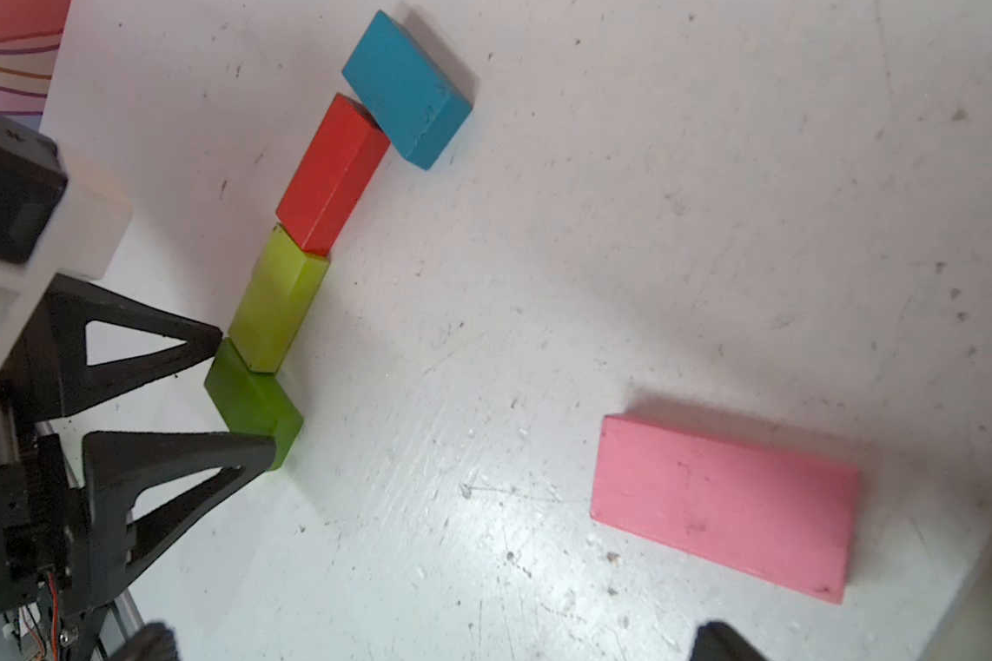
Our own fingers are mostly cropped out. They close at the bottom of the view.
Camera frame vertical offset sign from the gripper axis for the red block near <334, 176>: Up.
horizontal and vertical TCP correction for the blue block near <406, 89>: 17 millimetres left, then 61 millimetres up.
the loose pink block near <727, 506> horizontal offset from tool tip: 71 millimetres right.
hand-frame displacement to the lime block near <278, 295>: 78 millimetres left, then 23 millimetres down, then 184 millimetres forward.
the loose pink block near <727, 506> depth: 148 millimetres.
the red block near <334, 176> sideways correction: 49 millimetres left.
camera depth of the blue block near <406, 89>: 230 millimetres.
